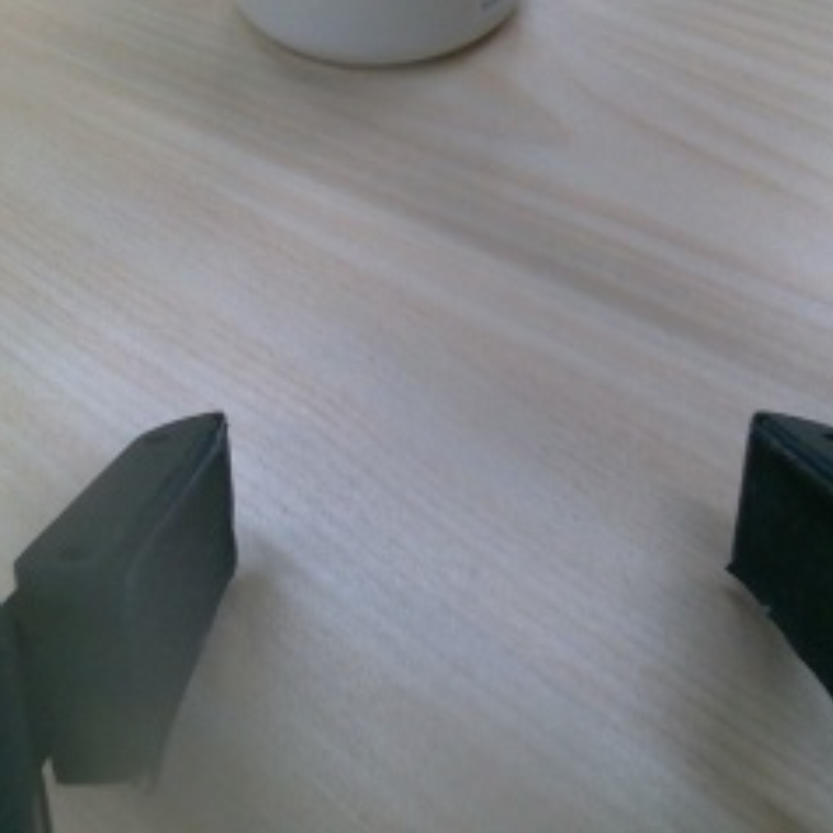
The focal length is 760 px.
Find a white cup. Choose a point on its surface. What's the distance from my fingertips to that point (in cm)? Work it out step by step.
Where the fingertips would meet: pixel (478, 456), depth ≈ 11.2 cm
White cup: pixel (365, 29), depth ≈ 15.7 cm
Ahead = object depth − fingertip depth = 15.7 − 11.2 = 4.5 cm
Right of the fingertips ≈ -2.0 cm
Down from the fingertips ≈ -8.6 cm
Distance = √(ahead² + right² + down²) = √(4.5² + (-2.0)² + (-8.6)²) = 9.9 cm
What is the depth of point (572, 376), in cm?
12.8
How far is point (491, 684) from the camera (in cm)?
10.4
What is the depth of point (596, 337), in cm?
13.2
